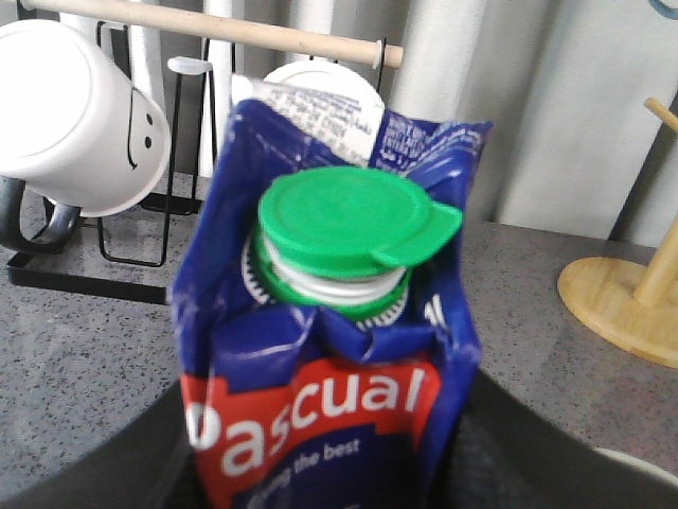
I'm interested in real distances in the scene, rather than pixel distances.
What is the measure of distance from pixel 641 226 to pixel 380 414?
534 millimetres

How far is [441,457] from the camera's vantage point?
0.086 meters

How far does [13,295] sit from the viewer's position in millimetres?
341

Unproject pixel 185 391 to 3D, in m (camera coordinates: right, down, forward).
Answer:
(-0.021, 0.022, 0.071)

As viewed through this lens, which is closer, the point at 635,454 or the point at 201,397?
the point at 201,397

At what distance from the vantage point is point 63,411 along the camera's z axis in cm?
27.2

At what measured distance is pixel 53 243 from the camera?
31.0 cm

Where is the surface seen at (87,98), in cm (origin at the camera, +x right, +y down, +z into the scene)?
(-12.7, -6.7, 26.4)

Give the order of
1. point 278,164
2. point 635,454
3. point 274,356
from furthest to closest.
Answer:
point 635,454 → point 278,164 → point 274,356

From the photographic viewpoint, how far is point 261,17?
1.507 ft

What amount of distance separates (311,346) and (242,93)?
5.1 centimetres

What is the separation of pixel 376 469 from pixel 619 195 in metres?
0.497

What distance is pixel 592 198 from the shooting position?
514mm

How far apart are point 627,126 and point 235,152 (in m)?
0.481

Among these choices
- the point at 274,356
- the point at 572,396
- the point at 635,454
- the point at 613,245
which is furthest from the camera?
the point at 613,245

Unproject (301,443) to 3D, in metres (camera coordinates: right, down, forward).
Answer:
(-0.006, 0.033, 0.081)

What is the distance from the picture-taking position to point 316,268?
0.239 feet

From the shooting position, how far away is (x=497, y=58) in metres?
0.472

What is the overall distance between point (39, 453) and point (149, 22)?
0.247 meters

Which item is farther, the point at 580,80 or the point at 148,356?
the point at 580,80

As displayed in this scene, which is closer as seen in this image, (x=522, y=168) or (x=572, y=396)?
(x=572, y=396)

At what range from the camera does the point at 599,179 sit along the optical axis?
1.651ft

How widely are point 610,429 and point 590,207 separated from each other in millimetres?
265
